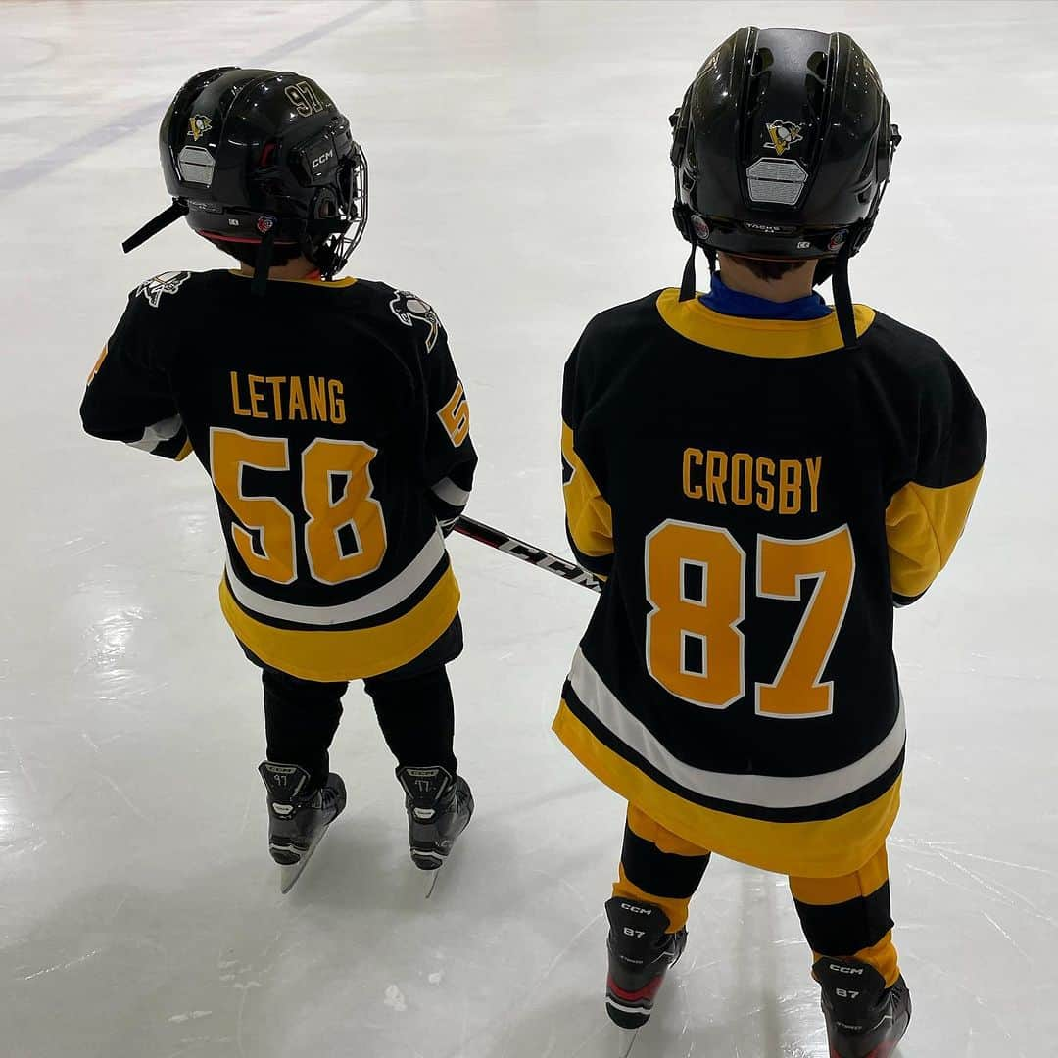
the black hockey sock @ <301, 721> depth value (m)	2.35
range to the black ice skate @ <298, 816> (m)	2.39
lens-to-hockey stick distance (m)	2.46
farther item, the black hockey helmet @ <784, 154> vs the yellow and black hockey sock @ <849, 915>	yellow and black hockey sock
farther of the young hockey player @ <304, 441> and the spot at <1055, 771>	spot at <1055, 771>
